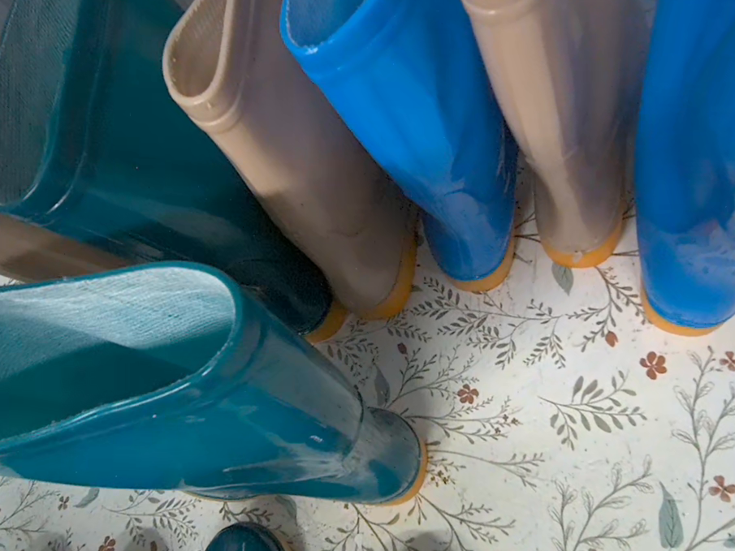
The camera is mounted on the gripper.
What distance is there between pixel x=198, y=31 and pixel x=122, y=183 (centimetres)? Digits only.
7.4
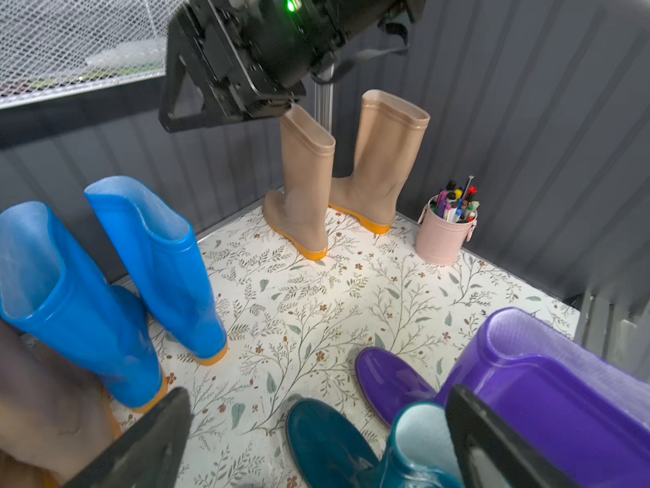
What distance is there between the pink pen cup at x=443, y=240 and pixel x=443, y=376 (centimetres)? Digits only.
24.9
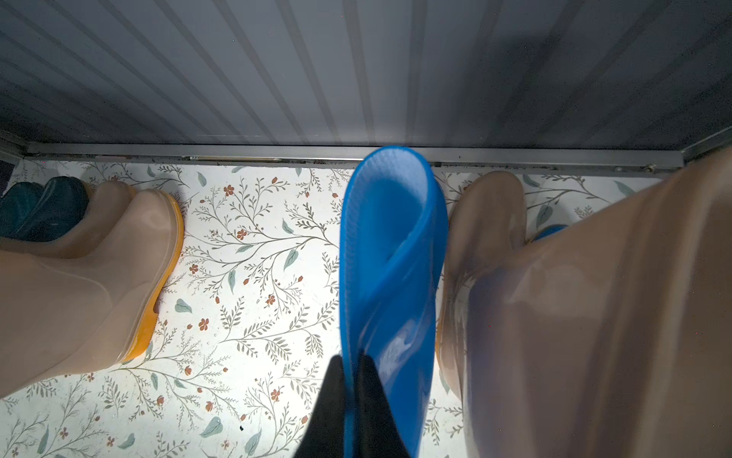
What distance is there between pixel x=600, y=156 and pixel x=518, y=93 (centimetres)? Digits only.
16.8
